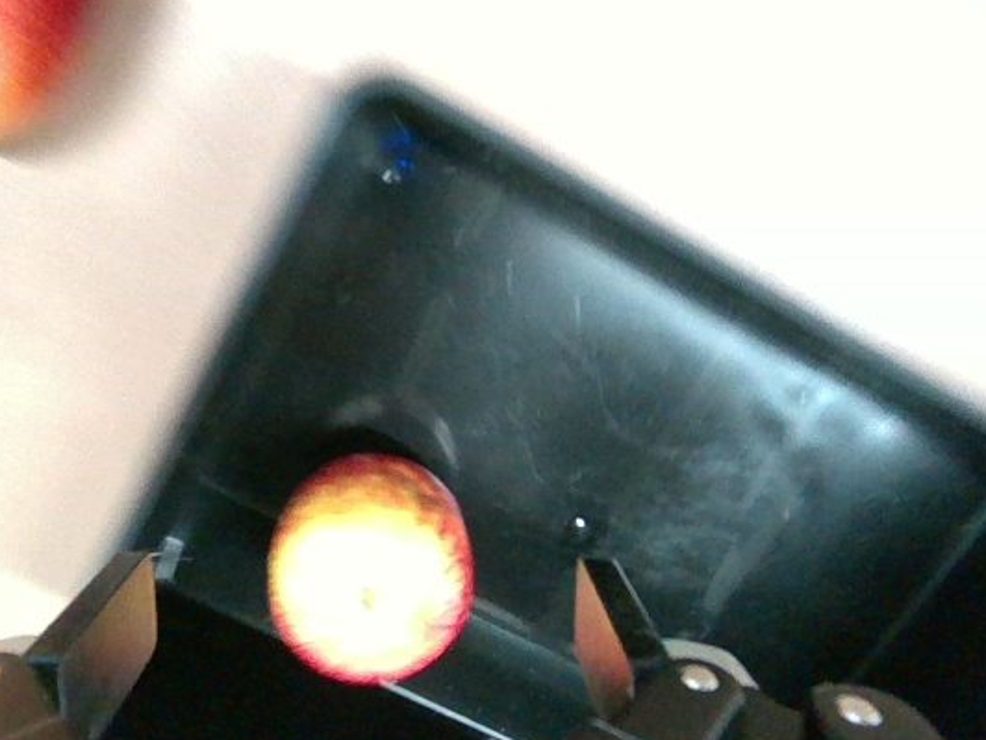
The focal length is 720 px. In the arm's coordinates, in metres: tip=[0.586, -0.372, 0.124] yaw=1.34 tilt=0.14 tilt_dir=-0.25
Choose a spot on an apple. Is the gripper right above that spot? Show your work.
Apple: at (369, 557)
Spot straight below the gripper: (384, 408)
Error right in the picture ≈ -0.003 m
Error up in the picture ≈ -0.026 m
Picture right, in the arm's axes = (cos(yaw), sin(yaw)) = (cos(1.34), sin(1.34)) = (0.229, 0.973)
Picture up, in the arm's axes = (-sin(yaw), cos(yaw)) = (-0.973, 0.229)
Move = error right * picture right + error up * picture up = -0.003 * (0.229, 0.973) + (-0.026) * (-0.973, 0.229) = (0.025, -0.009) m
Target = tip + move = (0.586, -0.372) + (0.025, -0.009) = (0.611, -0.381) m
Distance to move = sqrt(0.025^2 + (-0.009)^2) = 0.027 m
Lined up (within 0.02 m)? 0.027 >= 0.02, so no
